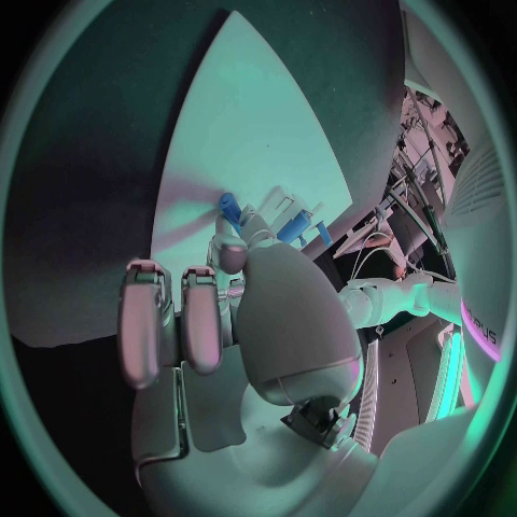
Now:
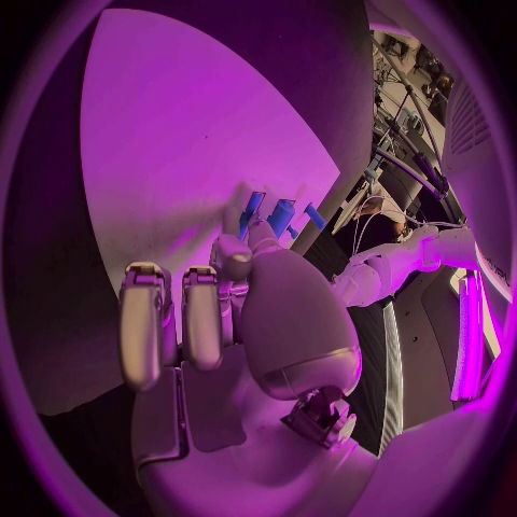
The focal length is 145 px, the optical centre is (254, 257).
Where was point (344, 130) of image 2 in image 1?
[363, 168]
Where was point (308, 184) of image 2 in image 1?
[324, 204]
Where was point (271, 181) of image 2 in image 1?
[298, 193]
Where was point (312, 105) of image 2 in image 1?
[342, 143]
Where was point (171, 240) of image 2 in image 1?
[214, 212]
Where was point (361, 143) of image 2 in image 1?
[376, 182]
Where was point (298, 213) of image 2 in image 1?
[311, 226]
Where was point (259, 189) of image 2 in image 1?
[289, 195]
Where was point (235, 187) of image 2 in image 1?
[272, 188]
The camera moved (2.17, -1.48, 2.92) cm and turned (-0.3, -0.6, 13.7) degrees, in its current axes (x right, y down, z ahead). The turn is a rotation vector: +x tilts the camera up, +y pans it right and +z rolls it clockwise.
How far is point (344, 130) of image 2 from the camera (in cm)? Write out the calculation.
Match in image 1: (363, 168)
Lens distortion: too large to triangulate
Depth by eye ≈ 16.7 cm
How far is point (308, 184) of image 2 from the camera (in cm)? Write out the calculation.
Match in image 1: (324, 204)
Lens distortion: too large to triangulate
Depth by eye ≈ 20.0 cm
